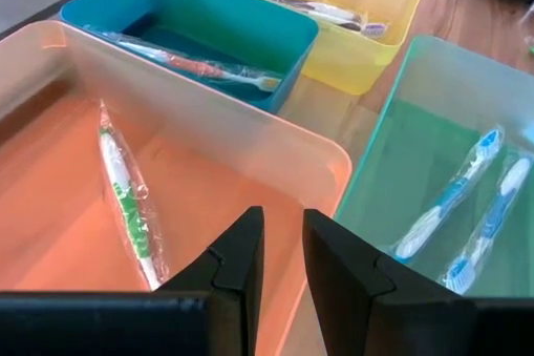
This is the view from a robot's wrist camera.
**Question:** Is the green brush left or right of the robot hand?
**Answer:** left

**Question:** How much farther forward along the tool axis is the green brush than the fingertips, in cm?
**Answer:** 12.0

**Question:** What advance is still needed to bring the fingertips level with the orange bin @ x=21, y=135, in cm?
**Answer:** 17.0

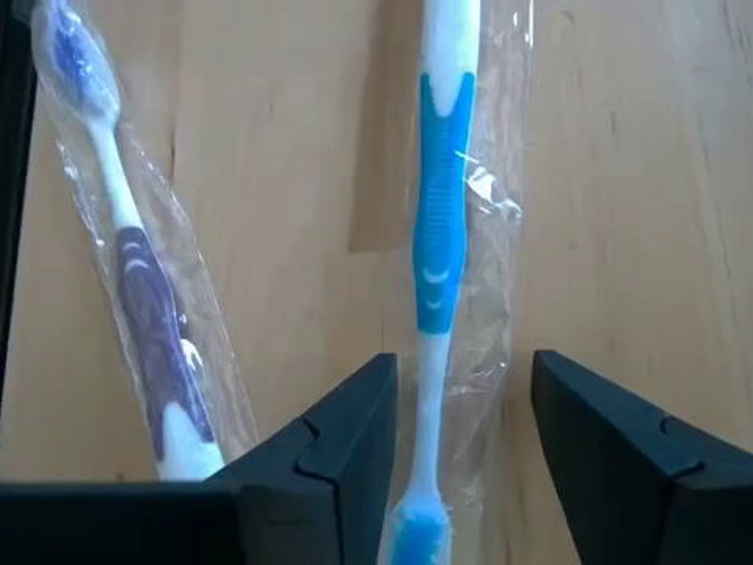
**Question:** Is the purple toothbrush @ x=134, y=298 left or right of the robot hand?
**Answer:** left

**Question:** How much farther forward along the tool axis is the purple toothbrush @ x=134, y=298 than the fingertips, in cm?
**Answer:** 1.2

